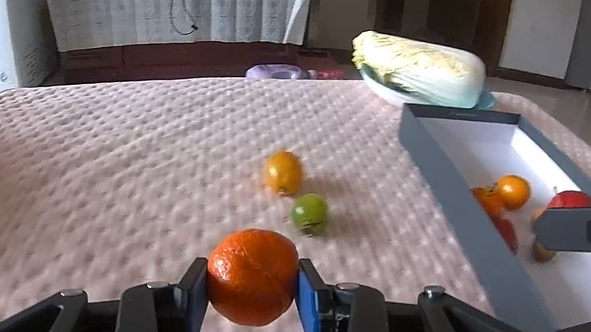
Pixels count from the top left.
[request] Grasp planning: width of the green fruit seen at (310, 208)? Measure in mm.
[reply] 26 millimeters
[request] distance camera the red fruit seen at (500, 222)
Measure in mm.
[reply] 249 millimeters
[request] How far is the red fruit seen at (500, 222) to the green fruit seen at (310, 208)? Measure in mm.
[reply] 146 millimeters
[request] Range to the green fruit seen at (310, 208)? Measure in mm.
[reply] 277 millimeters
